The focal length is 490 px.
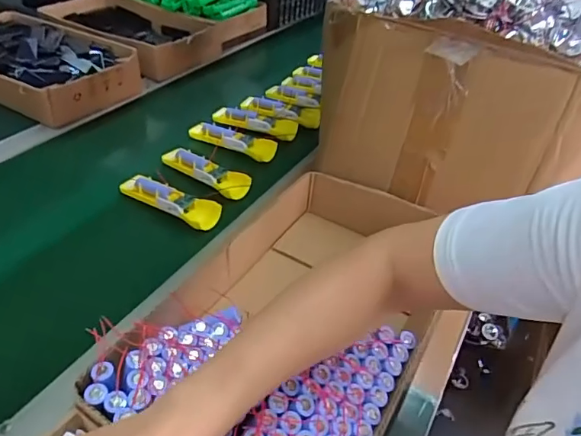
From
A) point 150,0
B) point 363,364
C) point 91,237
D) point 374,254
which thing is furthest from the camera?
point 150,0

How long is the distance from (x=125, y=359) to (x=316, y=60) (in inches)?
34.62

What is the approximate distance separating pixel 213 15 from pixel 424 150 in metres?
0.723

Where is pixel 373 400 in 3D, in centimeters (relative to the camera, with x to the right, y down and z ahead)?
(7.3, 16.0, 43.2)

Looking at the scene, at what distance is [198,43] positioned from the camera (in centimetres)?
105.3

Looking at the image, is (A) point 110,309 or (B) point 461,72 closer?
(B) point 461,72

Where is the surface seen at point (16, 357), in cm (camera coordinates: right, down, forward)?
(-40.0, 20.3, 72.0)

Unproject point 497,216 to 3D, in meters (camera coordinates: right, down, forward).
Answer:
(0.139, -0.001, 0.332)

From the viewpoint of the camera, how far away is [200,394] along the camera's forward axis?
337mm

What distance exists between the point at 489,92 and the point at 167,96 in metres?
0.669

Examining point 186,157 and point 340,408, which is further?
point 186,157

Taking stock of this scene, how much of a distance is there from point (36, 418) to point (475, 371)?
0.690 metres

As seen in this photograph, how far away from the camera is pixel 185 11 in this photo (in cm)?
113.2

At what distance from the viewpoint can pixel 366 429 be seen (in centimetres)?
41.1

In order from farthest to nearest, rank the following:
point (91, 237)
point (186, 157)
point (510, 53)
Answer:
point (186, 157), point (91, 237), point (510, 53)

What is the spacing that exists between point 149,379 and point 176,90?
2.447 feet

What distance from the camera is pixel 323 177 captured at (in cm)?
67.6

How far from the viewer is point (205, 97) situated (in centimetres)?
109.1

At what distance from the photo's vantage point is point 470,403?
2.770 ft

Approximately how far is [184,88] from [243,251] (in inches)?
21.36

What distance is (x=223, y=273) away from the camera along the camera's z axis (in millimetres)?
634

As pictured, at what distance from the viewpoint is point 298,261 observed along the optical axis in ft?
2.125

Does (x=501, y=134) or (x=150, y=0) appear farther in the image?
(x=150, y=0)
